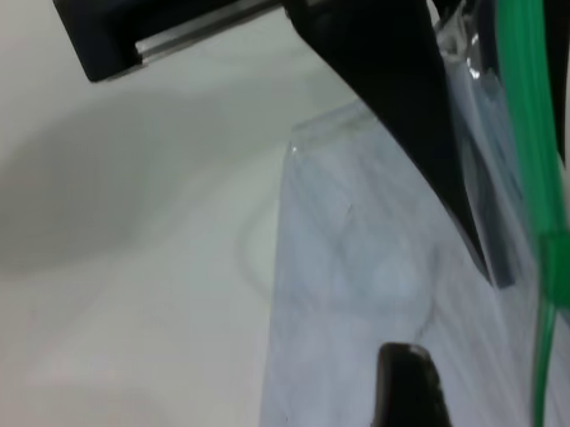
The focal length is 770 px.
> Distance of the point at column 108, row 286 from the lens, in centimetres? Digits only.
42.1
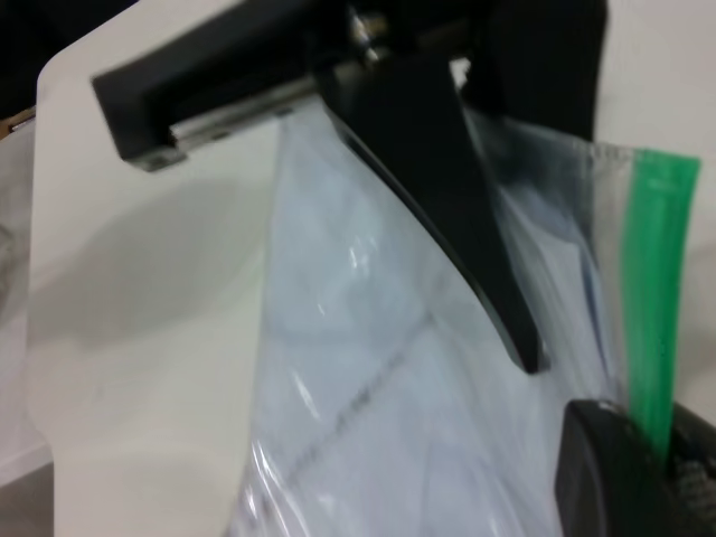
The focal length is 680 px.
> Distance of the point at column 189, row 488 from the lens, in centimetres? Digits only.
35.4
